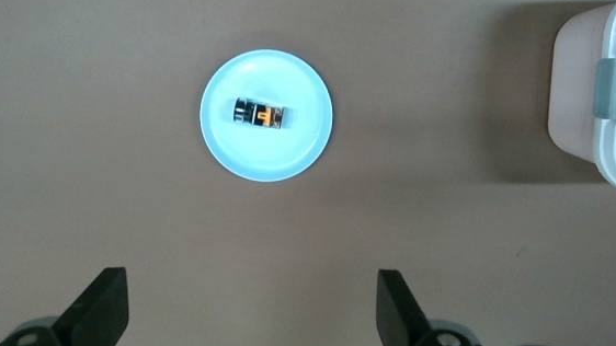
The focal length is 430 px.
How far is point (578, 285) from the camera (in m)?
0.643
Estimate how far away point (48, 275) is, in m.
0.659
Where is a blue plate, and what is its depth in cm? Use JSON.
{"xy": [273, 78], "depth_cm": 60.3}
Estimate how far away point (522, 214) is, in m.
0.628
